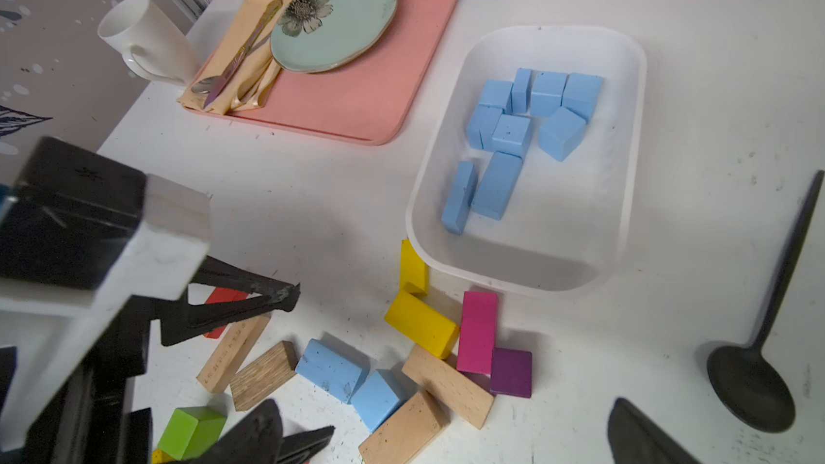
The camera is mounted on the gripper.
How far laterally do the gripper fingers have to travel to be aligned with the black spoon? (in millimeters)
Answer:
Roughly 200 mm right for the black spoon.
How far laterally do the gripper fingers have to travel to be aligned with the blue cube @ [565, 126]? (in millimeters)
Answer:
Roughly 110 mm right for the blue cube @ [565, 126].
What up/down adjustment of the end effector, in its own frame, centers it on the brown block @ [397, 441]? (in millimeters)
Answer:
For the arm to point straight at the brown block @ [397, 441], its up/down shift in the gripper frame is 147 mm down.
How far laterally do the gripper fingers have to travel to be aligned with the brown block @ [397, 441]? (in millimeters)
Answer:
Roughly 36 mm left for the brown block @ [397, 441].
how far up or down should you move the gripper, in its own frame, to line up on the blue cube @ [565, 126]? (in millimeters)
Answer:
The TCP, moving up or down in the gripper frame to center on the blue cube @ [565, 126], needs to go 31 mm up.
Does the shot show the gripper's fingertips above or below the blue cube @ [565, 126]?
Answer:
In the shot, the gripper's fingertips are below the blue cube @ [565, 126].
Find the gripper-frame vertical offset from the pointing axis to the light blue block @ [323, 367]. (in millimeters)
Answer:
In the gripper's own frame, the vertical correction needed to align with the light blue block @ [323, 367] is 141 mm down.
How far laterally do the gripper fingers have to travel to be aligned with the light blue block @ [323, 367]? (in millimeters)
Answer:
Roughly 108 mm left for the light blue block @ [323, 367].
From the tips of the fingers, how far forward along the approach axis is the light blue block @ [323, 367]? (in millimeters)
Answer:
Something like 142 mm.
